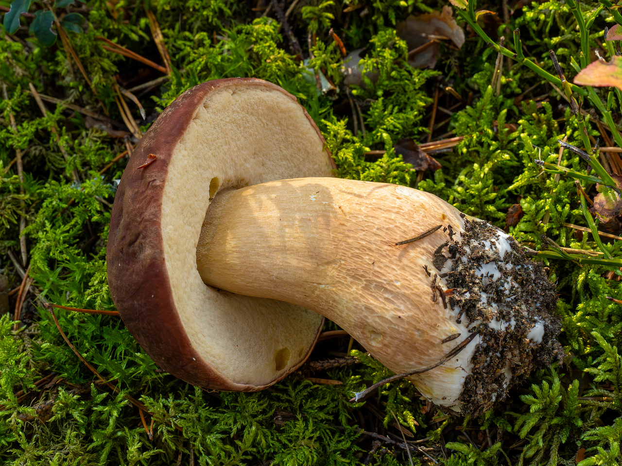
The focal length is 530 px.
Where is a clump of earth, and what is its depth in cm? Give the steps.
Location: (497, 309)
Endpoints: (479, 222), (507, 393)
Size in the image = sqrt((507 - 479)^2 + (393 - 222)^2) = 173 px
Actual size ≈ 5.5 cm
Depth = focal length * actual size / size in the image = 530 * 5.5 / 173 = 16.8 cm
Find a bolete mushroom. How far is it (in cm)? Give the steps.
Location: (309, 258)
Endpoints: (119, 193), (561, 352)
Size in the image = sqrt((561 - 119)^2 + (352 - 193)^2) = 470 px
Actual size ≈ 15.0 cm
Depth = focal length * actual size / size in the image = 530 * 15.0 / 470 = 16.9 cm
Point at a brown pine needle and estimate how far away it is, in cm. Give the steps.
Location: (93, 370)
Endpoints: (43, 305), (182, 430)
Size in the image = sqrt((182 - 43)^2 + (430 - 305)^2) = 187 px
Actual size ≈ 7.1 cm
Depth = focal length * actual size / size in the image = 530 * 7.1 / 187 = 20.1 cm
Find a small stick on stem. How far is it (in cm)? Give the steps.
Location: (415, 371)
Endpoints: (351, 401), (479, 334)
Size in the image = sqrt((479 - 351)^2 + (401 - 334)^2) = 144 px
Actual size ≈ 4.4 cm
Depth = focal length * actual size / size in the image = 530 * 4.4 / 144 = 16.2 cm
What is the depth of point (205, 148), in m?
0.17
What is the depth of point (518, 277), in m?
0.17
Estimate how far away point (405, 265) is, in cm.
16.1
